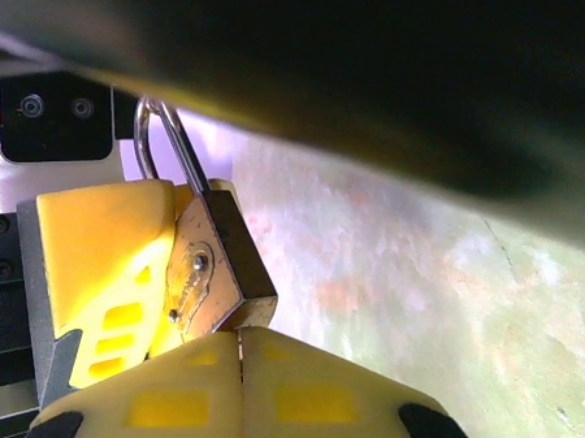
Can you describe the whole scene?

Yellow gripper fingers with black parts fill the lower edge, and another yellow piece with slots sits at the left next to a worn brass-coloured padlock. A large dark, blurry shape covers the top of the view. The background is a pale, mottled surface with pinkish and greenish patches.

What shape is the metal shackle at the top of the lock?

The shackle is shaped like a narrow U.

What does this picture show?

A worn padlock with a silver shackle is seen close up beside yellow gripper fingers, above a pale mottled surface.

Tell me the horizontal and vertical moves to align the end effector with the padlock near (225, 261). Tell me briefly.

Roughly 0.3 cm left and 1.4 cm up.

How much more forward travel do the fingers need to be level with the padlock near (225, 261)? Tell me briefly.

About 0.8 cm, forward only.

